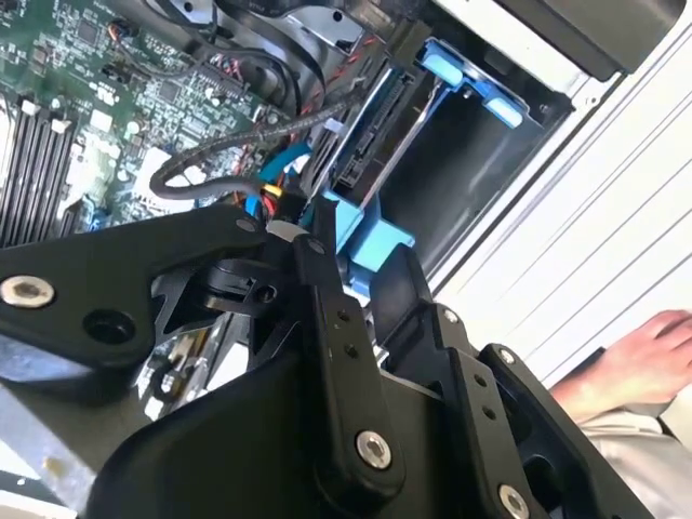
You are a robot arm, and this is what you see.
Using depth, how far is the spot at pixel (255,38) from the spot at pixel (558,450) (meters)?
About 0.297 meters.
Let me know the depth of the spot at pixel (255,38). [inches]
About 11.5 inches.
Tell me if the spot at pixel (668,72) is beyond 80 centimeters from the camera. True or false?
False.
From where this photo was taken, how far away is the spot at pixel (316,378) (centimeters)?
About 7.7 centimeters.
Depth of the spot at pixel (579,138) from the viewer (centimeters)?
About 33.2 centimeters.
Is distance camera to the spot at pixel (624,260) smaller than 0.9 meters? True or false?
True.
